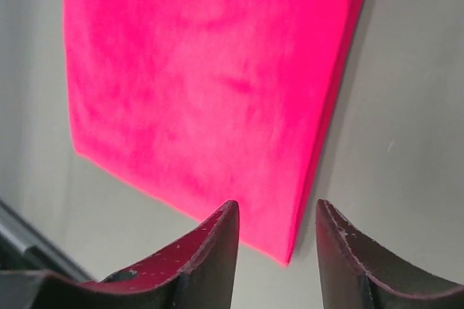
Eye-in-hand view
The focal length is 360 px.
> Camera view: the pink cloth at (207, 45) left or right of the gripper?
left
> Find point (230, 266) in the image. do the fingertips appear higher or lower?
higher
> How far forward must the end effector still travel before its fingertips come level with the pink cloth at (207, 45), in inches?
around 5.0 in
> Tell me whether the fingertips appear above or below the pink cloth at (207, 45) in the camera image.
below
